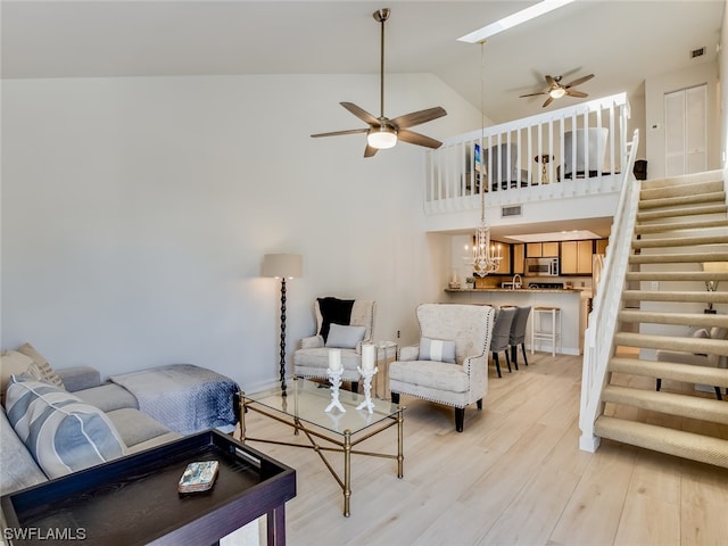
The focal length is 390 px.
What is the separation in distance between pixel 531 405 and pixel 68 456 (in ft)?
12.1

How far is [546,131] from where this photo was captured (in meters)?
8.76

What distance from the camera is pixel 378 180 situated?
5.62 metres

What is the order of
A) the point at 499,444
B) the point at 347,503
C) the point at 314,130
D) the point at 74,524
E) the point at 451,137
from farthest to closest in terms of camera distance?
the point at 451,137 → the point at 314,130 → the point at 499,444 → the point at 347,503 → the point at 74,524

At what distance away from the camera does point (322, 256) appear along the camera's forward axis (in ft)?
15.9

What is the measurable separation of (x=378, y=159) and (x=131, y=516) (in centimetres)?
518

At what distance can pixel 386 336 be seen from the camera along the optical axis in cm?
580

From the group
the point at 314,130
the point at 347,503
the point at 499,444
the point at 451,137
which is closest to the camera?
the point at 347,503

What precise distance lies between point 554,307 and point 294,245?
418 cm

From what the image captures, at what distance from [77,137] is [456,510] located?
372 centimetres

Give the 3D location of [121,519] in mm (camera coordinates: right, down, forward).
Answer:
(-634, 643, 1012)

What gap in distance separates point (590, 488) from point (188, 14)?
3.97m

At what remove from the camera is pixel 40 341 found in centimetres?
285

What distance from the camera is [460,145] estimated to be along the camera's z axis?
20.6 feet

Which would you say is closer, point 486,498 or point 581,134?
point 486,498

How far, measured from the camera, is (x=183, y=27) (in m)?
2.77

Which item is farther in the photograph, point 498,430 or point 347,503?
point 498,430

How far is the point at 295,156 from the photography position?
179 inches

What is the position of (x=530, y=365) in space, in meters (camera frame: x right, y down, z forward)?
(2.31, 1.29, 5.38)

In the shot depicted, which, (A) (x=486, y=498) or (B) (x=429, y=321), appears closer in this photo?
(A) (x=486, y=498)

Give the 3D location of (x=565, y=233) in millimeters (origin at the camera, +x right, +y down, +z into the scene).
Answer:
(3838, -746, 7371)

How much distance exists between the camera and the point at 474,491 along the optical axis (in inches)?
90.0

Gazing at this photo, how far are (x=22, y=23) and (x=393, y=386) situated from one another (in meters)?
3.53
